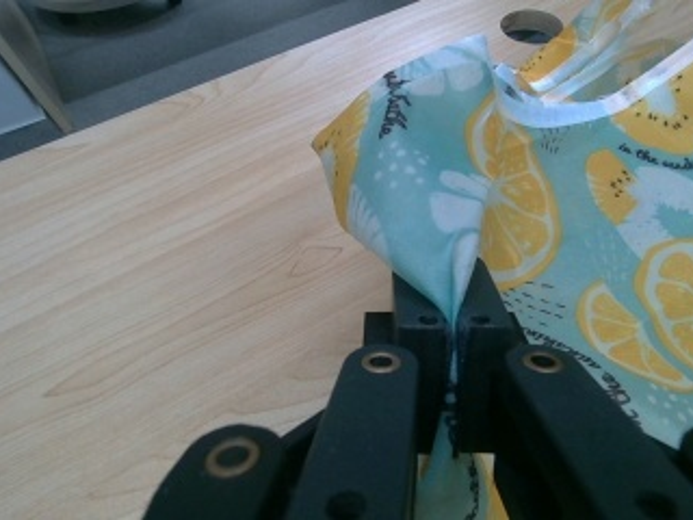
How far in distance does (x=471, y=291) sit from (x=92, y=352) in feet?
0.711

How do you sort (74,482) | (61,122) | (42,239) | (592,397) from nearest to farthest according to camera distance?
(592,397), (74,482), (42,239), (61,122)

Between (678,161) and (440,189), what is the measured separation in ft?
0.430

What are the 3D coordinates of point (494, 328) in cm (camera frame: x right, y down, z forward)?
(2.5, 1.2, 7.8)

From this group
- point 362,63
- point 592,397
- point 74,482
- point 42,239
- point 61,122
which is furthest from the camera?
point 61,122

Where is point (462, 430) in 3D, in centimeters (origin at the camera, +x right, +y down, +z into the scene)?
(2.0, 3.0, 8.1)

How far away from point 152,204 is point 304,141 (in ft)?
0.331

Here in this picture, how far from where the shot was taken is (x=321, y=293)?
246mm

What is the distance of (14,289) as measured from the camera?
0.883 ft

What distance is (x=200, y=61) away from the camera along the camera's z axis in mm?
1378

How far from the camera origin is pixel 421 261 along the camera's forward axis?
91 mm

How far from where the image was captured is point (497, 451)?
7.7 cm

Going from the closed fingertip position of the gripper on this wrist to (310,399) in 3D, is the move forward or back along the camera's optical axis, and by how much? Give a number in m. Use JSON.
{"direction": "forward", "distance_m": 0.104}

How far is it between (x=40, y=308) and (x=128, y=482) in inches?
4.38

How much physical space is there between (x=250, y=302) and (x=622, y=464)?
21.4cm

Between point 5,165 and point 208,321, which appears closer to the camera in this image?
point 208,321

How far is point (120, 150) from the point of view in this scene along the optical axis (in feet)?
1.063

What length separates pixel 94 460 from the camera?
21.2 cm

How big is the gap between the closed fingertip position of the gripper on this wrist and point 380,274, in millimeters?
136

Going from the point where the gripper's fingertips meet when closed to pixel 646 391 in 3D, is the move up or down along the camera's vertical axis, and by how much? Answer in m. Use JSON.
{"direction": "down", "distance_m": 0.035}

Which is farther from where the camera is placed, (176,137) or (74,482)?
(176,137)

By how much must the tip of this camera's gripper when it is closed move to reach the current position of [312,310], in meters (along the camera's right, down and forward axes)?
(-0.036, 0.018, 0.129)

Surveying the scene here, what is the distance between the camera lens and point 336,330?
0.766 ft

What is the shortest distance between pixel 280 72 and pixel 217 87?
0.047 m

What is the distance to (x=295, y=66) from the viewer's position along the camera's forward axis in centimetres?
35.9

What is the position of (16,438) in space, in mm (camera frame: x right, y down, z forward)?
(-147, 80, 222)

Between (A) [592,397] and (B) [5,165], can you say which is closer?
(A) [592,397]
